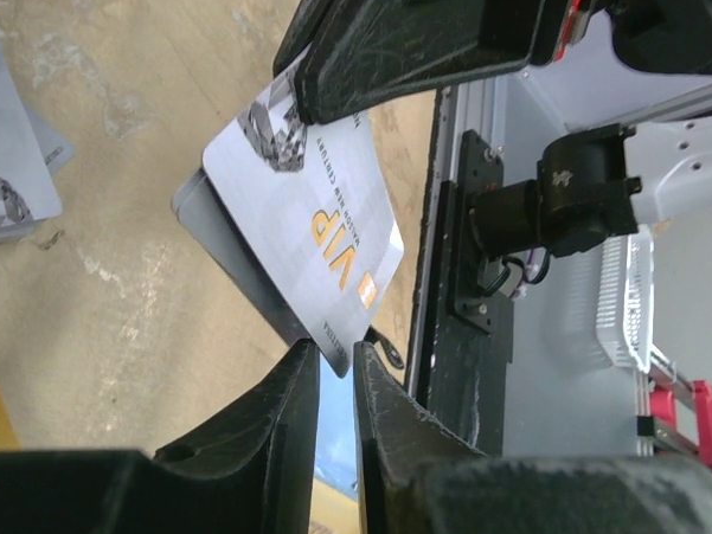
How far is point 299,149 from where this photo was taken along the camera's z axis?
0.119m

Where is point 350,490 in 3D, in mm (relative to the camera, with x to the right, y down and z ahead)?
(-4, 140, 318)

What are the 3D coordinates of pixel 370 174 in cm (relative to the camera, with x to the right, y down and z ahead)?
(0.4, -2.7, 15.1)

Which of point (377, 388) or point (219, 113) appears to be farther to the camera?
point (219, 113)

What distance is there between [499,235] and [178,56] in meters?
0.296

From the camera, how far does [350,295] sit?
0.153m

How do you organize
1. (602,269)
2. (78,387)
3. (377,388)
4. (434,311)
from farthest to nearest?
(602,269) → (434,311) → (78,387) → (377,388)

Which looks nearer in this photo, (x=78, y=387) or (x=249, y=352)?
(x=78, y=387)

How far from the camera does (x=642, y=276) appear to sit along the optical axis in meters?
0.779

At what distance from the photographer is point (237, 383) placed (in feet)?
0.922

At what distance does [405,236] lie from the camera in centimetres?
42.0

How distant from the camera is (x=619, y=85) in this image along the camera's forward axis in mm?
671

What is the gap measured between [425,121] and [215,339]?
0.986 ft

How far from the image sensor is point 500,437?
1.497ft

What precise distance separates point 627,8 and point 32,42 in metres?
0.263

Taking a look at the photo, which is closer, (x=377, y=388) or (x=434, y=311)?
(x=377, y=388)

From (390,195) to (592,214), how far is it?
0.157 m

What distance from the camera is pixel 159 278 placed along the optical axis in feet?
0.846

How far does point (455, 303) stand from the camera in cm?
42.9

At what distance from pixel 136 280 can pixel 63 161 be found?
0.063 m

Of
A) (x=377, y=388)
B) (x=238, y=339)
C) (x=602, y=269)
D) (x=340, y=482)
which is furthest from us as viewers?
(x=602, y=269)

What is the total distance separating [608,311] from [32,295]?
2.199 ft

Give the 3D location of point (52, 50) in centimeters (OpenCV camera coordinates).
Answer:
(-14.2, -10.2, 23.8)
